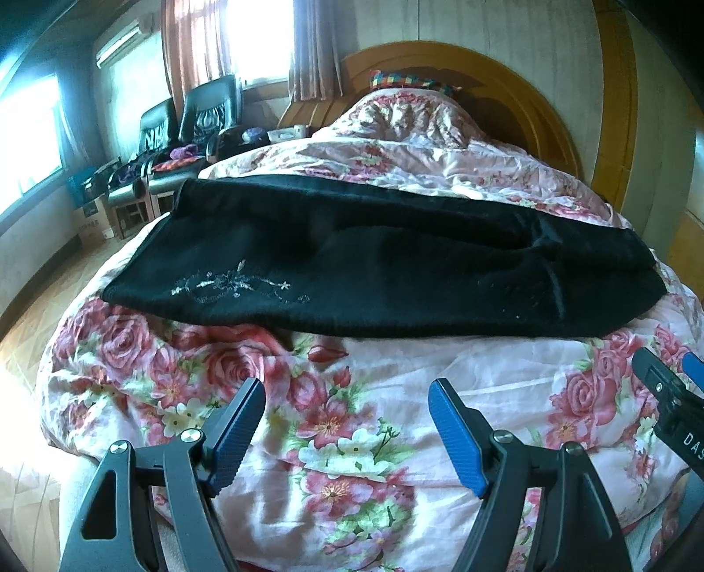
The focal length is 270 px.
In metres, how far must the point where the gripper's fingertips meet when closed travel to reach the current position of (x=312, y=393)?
0.08

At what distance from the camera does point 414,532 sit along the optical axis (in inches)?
5.34

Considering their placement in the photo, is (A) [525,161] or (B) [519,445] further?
(A) [525,161]

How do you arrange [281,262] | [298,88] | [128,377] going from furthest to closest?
[298,88], [281,262], [128,377]

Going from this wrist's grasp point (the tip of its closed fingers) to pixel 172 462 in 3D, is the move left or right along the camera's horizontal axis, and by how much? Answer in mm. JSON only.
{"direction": "left", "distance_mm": 49}

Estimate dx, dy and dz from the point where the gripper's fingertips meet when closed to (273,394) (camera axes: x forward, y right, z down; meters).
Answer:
(0.069, -0.057, 0.034)

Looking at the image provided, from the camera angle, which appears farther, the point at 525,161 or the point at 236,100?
the point at 236,100

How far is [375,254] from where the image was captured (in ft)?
1.00

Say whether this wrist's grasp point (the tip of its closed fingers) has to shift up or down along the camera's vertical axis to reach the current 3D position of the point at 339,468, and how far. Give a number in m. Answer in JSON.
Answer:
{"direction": "down", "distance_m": 0.081}

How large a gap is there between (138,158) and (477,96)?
8.923 ft

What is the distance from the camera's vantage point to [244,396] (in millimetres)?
95

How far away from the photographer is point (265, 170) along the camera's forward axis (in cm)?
54.5

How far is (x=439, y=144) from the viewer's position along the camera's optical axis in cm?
96.6

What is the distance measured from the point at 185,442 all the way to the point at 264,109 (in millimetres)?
2182

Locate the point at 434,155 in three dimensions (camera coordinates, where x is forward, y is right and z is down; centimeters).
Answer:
(61.9, 24.1, -41.2)

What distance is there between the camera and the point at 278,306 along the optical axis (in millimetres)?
241

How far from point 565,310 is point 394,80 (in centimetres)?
162.9

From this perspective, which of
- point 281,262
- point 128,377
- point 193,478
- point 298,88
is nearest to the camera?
point 193,478

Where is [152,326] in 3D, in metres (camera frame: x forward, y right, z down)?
(0.227, -0.199, 0.019)

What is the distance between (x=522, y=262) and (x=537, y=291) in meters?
0.05

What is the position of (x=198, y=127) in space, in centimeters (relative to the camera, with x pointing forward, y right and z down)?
(152.9, -114.8, -140.2)

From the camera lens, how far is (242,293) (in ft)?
0.83

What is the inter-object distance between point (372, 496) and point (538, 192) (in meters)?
0.77

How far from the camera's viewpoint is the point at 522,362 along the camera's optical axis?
0.19 meters

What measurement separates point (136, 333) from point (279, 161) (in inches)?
21.14

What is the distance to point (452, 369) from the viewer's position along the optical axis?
19.9 cm

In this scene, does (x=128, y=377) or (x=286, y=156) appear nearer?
(x=128, y=377)
